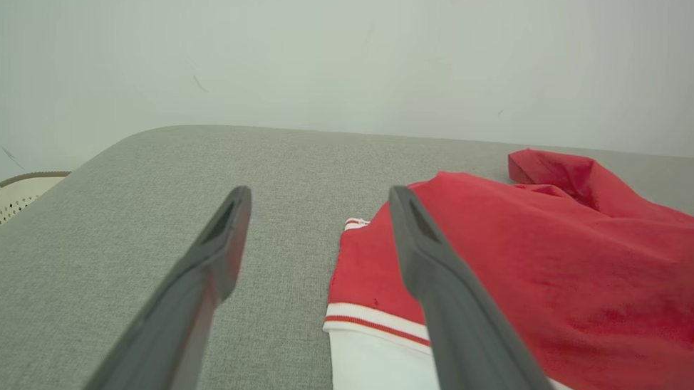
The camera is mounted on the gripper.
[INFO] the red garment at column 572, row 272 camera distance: 208 millimetres
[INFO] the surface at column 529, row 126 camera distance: 656 millimetres
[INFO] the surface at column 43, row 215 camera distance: 288 millimetres
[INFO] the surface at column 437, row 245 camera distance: 83 millimetres
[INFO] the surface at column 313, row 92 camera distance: 604 millimetres
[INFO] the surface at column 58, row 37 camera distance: 537 millimetres
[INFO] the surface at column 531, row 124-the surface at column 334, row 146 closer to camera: the surface at column 334, row 146
